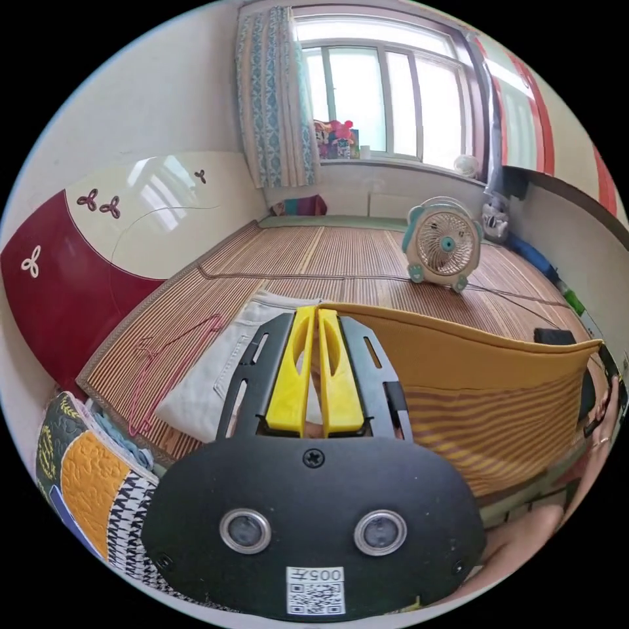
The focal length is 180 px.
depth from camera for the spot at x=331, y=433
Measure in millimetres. 62
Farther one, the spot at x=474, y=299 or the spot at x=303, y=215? spot at x=303, y=215
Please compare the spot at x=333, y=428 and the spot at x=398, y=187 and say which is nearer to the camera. spot at x=333, y=428
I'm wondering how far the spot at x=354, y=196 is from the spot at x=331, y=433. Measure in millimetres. 1535
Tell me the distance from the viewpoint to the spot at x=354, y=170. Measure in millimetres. 1083
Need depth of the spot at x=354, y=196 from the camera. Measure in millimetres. 1207
